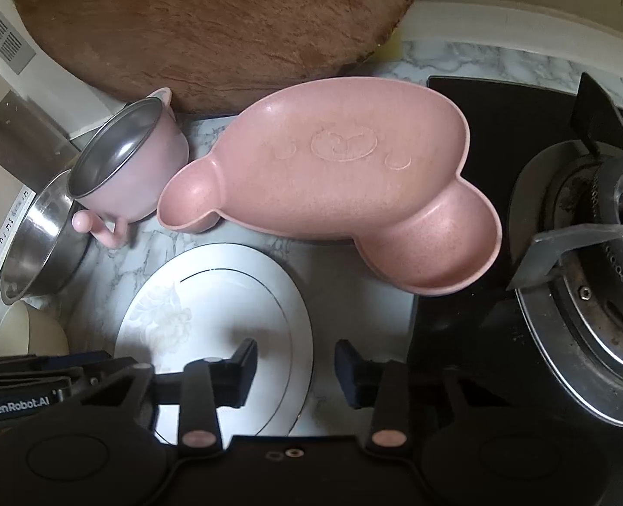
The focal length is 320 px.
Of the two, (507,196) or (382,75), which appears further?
(382,75)

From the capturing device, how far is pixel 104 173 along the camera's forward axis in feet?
0.93

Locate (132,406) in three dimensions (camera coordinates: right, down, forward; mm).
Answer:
(-42, 36, 61)

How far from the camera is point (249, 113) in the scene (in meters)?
0.26

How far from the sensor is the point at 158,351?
8.09 inches

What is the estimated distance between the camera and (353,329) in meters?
0.18

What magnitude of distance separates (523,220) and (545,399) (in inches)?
4.09

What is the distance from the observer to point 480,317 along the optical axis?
153 mm

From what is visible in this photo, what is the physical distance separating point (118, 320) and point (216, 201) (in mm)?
134

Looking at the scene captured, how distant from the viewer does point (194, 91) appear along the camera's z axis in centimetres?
28.4

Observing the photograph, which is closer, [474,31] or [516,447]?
[516,447]

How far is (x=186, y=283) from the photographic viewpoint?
222mm

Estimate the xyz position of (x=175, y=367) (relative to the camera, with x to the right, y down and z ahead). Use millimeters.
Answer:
(-92, 78, 196)

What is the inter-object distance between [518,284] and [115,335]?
0.29m

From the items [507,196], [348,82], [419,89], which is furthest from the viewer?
[348,82]

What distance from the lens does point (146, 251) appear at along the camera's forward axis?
262 mm

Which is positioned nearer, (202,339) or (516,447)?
(516,447)

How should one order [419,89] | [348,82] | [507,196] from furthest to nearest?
[348,82], [419,89], [507,196]

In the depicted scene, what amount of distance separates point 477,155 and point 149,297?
0.27 m

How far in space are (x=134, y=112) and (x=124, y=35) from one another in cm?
8.7

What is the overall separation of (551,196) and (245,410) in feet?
0.76

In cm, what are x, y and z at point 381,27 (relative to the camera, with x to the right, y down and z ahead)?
(5.6, -17.3, 19.8)

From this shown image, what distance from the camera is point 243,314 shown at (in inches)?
7.95
